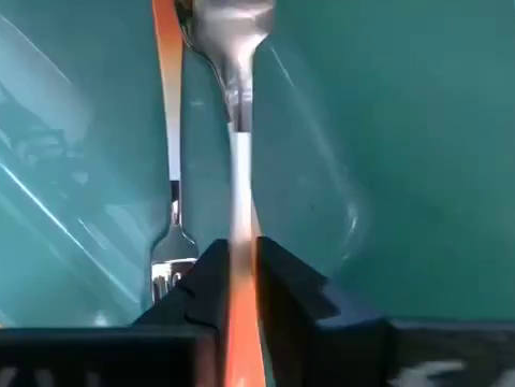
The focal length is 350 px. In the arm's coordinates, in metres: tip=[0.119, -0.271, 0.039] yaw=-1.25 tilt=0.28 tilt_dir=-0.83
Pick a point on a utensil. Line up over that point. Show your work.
Utensil: at (174, 252)
Where the gripper would land: (207, 212)
Error right in the image ≈ -0.016 m
Error up in the image ≈ -0.016 m
Image right, in the arm's axes = (cos(yaw), sin(yaw)) = (cos(-1.25), sin(-1.25)) = (0.315, -0.949)
Image up, in the arm's axes = (-sin(yaw), cos(yaw)) = (0.949, 0.315)
Move = error right × image right + error up × image up = -0.016 × (0.315, -0.949) + (-0.016) × (0.949, 0.315) = (-0.020, 0.010) m
Target = tip + move = (0.119, -0.271) + (-0.020, 0.010) = (0.099, -0.261) m
Distance to move = √((-0.020)² + 0.010²) = 0.022 m
Lined up to begin with (within 0.02 m)? 0.022 ≥ 0.02, so no
